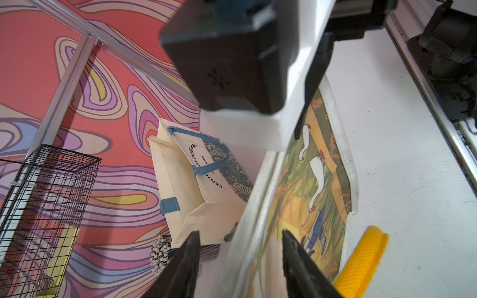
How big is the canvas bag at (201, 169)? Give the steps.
Real size: about 28.5 cm
Endpoints: (194, 130), (214, 243)
Size in the image = sqrt((214 - 194)^2 + (243 - 130)^2) = 115 px
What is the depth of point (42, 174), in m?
0.388
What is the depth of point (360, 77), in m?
0.428
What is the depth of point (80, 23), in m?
0.508
